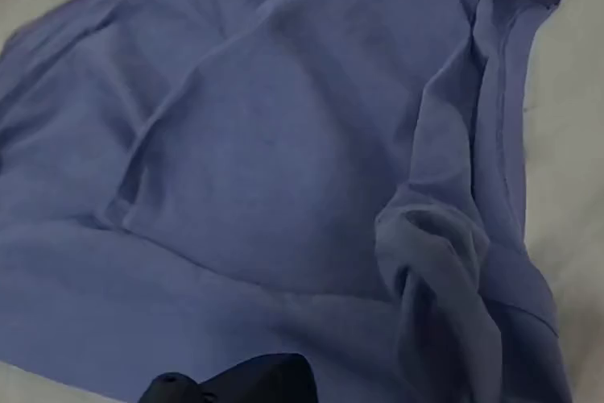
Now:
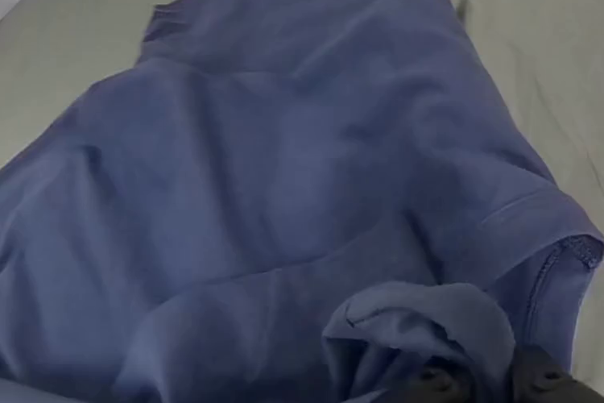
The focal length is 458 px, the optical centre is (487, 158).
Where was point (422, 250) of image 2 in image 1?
out of view
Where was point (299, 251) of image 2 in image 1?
out of view
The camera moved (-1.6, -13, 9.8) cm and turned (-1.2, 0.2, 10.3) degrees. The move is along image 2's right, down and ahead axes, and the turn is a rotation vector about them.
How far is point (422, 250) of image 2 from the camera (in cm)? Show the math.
Match in image 1: out of view, so can't triangulate
Depth by eye: about 15.0 cm
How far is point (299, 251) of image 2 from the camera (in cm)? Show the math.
Match in image 1: out of view, so can't triangulate
Depth by eye: about 15.7 cm
